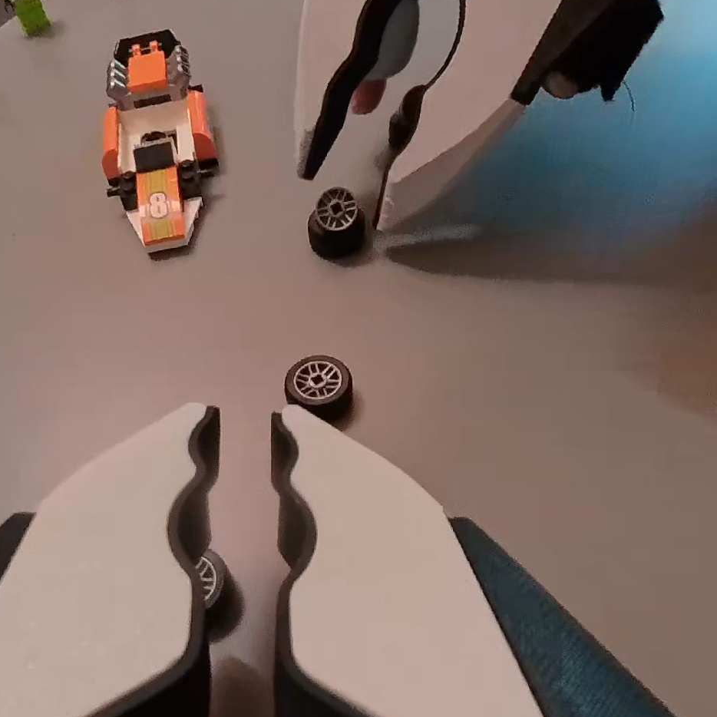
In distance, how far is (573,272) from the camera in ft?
0.766

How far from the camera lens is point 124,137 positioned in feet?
0.908

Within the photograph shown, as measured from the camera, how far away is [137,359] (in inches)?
8.23

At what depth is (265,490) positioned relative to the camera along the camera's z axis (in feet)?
0.582

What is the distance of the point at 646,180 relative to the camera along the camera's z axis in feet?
0.859

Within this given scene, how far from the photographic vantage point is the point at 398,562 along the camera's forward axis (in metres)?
0.085

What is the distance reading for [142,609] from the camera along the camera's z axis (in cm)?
7.0

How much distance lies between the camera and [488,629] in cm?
7.6
